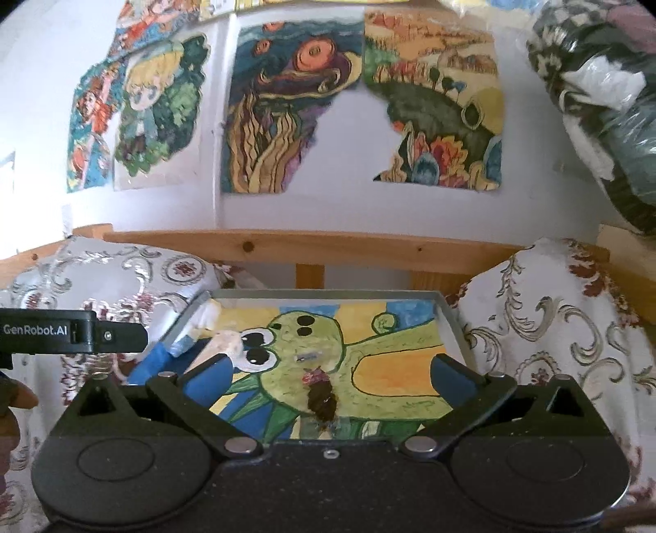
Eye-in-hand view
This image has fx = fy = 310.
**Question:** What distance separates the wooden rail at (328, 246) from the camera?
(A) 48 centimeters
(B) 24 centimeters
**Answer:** A

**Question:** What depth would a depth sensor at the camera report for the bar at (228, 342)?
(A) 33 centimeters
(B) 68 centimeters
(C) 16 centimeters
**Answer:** A

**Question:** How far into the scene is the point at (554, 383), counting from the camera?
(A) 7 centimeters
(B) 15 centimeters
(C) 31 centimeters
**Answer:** A

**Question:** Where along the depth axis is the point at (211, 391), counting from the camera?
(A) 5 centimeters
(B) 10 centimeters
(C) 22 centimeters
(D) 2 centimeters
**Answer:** B

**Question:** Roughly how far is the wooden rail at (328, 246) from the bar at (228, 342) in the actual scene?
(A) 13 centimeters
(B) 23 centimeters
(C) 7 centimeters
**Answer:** B

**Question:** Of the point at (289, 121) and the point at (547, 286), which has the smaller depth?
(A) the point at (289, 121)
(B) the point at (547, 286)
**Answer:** B

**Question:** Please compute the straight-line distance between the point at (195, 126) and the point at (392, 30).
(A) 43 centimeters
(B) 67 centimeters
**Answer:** A

